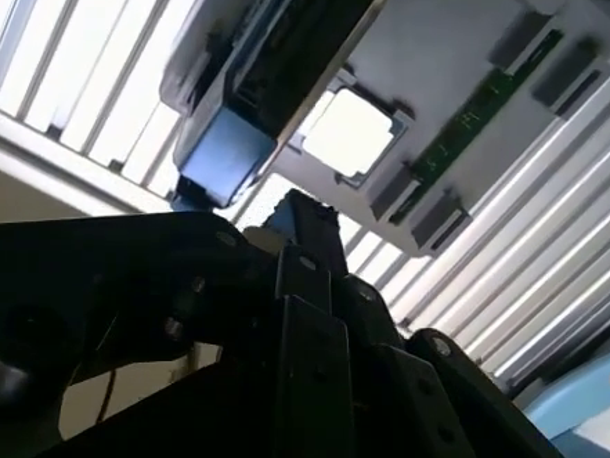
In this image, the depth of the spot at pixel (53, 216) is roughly 349 mm.
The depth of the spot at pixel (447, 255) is 387 mm.
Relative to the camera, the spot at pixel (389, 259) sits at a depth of 386 mm.
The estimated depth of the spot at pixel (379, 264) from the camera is 387 mm.
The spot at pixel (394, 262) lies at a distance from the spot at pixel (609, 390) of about 193 mm.
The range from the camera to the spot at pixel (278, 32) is 158 mm.
